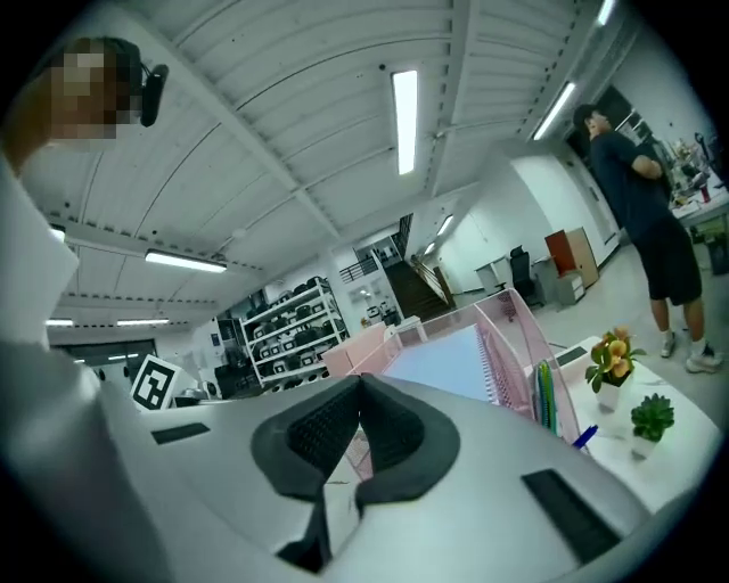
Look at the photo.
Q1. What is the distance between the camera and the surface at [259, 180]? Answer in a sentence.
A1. It's about 5 feet away.

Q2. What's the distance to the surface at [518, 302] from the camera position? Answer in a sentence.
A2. It's roughly 1 foot from the lens.

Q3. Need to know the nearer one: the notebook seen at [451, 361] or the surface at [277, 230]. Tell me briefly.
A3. The notebook seen at [451, 361], it seems.

